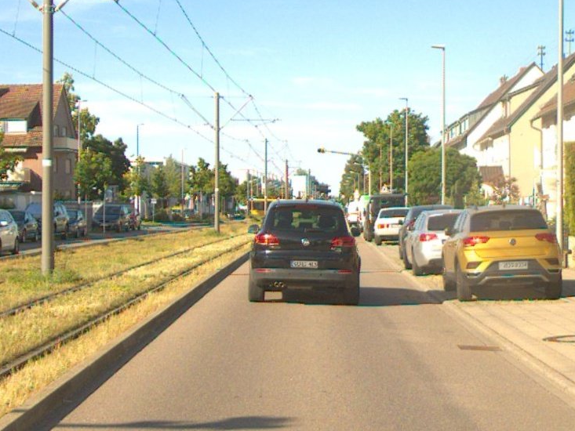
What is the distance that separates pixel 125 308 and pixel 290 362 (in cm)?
660

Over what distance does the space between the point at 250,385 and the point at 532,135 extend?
6989 cm

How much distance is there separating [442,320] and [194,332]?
13.7 feet

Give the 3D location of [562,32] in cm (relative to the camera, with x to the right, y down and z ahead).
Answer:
(647, -410, 2953)

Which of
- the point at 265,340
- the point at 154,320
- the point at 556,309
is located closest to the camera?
the point at 265,340

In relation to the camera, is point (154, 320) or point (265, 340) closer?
point (265, 340)

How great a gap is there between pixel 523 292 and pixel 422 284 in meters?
3.99

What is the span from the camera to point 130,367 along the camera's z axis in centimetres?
1214

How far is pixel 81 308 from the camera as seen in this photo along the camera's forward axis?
60.4ft

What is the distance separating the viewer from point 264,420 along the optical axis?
919 cm

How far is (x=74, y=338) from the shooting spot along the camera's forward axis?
14295 mm

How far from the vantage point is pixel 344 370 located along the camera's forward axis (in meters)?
12.2

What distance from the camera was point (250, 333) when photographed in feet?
51.0

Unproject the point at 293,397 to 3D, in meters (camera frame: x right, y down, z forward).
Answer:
(0.05, 1.42, 10.38)

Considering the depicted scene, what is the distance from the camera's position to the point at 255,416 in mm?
9373

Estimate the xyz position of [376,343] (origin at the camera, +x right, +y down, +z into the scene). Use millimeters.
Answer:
(1037, 1426, 14738)

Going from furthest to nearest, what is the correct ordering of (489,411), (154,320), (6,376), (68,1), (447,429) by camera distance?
(68,1), (154,320), (6,376), (489,411), (447,429)

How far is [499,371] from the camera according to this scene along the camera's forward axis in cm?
1235

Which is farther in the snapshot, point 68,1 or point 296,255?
point 68,1

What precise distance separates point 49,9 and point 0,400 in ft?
56.6

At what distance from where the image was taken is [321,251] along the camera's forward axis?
65.2 feet

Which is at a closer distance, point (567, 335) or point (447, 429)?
point (447, 429)

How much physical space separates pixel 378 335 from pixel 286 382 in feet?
15.4
